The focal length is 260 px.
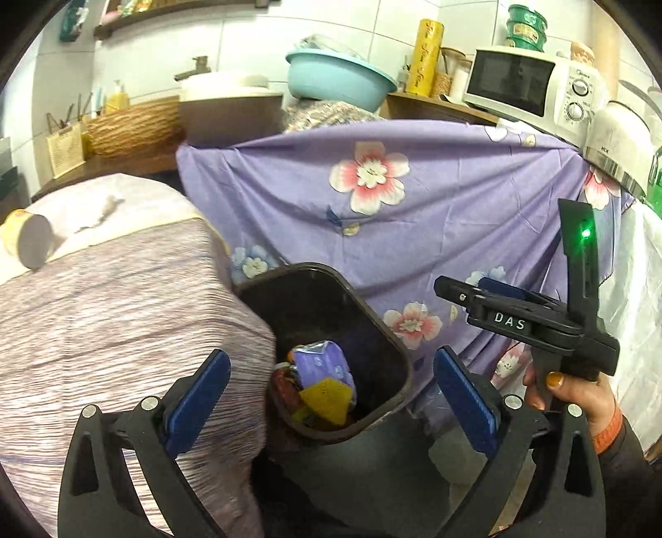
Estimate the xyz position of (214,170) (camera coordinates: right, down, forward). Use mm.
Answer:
(-265, -241, 492)

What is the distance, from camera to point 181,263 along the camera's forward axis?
20.5cm

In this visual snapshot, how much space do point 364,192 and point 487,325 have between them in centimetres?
40.6

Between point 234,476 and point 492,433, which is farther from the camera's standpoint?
point 234,476

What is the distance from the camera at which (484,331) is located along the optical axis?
1.549 feet

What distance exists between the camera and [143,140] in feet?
1.44

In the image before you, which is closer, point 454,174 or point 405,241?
point 454,174

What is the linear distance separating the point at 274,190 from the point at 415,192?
11.66 inches

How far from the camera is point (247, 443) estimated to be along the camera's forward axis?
0.17 metres

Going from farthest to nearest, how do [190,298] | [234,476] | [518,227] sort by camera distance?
[518,227], [190,298], [234,476]

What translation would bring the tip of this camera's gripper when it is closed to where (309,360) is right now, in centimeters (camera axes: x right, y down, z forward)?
(-4.7, 13.8, 38.1)

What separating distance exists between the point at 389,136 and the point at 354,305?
1.039 feet

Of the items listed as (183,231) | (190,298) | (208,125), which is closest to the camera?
(190,298)

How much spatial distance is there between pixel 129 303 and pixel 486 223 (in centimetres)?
54.9

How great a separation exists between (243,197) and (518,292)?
540mm

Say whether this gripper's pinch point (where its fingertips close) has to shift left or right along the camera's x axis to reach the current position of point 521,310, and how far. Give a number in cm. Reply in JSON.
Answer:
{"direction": "right", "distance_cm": 12.6}

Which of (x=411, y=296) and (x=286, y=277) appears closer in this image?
(x=286, y=277)

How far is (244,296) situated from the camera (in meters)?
0.42

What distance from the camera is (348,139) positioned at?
0.44m

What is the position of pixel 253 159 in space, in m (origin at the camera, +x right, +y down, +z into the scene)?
(-0.173, -0.259, 0.497)

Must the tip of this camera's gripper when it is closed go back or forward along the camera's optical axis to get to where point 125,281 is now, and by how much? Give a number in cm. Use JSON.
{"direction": "forward", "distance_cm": 4.4}

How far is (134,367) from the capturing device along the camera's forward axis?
124 mm

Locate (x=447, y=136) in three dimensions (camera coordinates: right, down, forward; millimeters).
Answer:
(208, -253, 372)

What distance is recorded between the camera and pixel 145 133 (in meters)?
0.42

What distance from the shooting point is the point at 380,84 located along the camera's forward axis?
1.782 ft

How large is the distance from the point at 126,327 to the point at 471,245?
545 mm

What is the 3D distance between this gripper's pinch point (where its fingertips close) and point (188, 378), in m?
0.07
